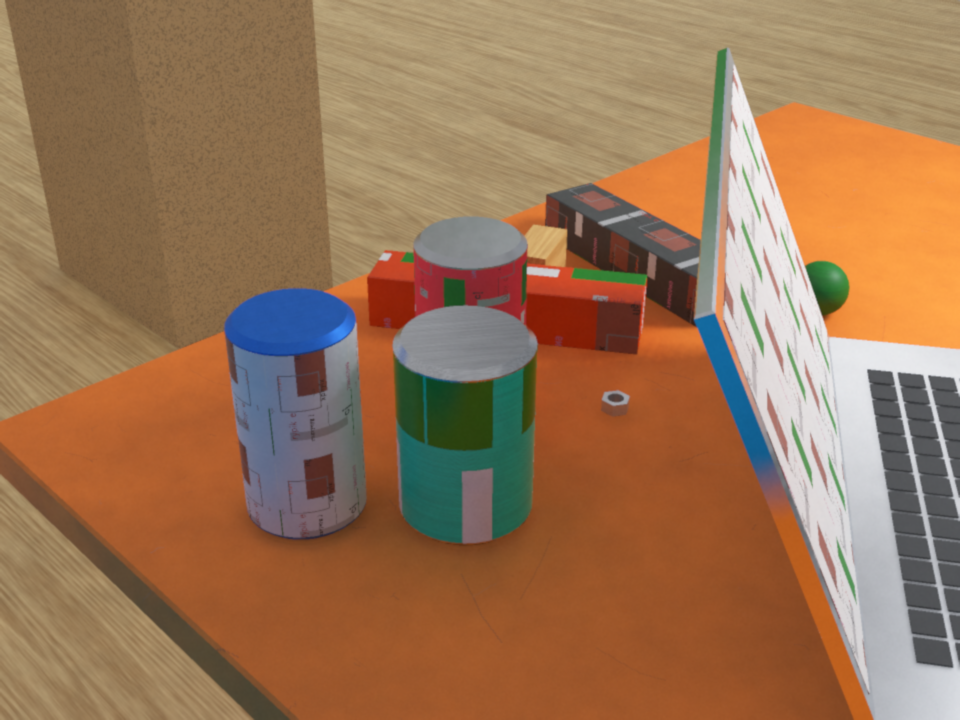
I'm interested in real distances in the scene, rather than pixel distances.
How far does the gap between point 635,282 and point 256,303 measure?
0.301 m

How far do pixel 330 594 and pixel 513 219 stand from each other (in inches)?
18.83

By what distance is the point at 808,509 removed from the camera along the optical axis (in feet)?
1.580

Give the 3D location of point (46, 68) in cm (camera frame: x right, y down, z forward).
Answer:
(-82.2, -55.3, 217.9)

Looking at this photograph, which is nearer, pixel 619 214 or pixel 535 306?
pixel 535 306

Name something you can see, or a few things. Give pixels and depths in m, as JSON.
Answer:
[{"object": "nut", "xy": [615, 403], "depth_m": 0.719}, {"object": "can", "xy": [298, 411], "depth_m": 0.571}]

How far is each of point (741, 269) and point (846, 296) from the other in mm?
357

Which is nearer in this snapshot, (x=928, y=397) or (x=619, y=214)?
(x=928, y=397)

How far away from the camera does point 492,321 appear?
1.966 ft

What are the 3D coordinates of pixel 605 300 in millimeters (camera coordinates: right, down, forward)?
(84, -40, 771)

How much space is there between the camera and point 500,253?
64.2cm

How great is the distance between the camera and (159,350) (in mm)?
2208

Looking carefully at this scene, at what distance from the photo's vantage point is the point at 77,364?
2.162 meters

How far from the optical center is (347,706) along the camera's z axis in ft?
1.700

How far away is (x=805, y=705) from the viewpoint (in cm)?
51.9

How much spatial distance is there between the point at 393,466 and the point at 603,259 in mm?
296

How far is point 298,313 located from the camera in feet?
1.907
